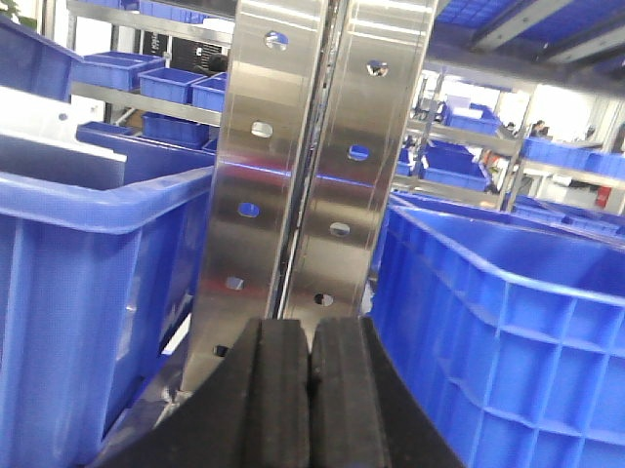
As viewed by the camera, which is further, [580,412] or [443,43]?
[443,43]

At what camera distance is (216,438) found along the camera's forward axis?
0.238 ft

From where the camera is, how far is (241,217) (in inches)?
11.50

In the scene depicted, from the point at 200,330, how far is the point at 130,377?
0.055 m

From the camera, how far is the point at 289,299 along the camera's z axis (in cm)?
31.4

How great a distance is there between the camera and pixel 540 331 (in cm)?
25.8

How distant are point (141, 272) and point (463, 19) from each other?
0.824 meters

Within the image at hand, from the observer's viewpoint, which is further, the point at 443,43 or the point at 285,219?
the point at 443,43

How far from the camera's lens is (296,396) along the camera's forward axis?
8.7 cm

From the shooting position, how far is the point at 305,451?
0.075 meters

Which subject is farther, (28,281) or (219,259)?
(219,259)

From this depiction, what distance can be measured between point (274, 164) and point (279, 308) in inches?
3.84

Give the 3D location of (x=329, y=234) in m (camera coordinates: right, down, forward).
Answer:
(0.017, 0.013, 0.299)

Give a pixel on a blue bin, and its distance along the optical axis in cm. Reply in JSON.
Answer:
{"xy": [508, 332], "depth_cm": 26.0}

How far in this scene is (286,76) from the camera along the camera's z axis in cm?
26.8

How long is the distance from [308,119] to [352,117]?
2.5cm

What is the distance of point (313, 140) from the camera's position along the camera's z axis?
0.935ft

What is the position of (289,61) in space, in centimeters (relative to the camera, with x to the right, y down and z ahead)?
(-0.7, -8.3, 26.6)
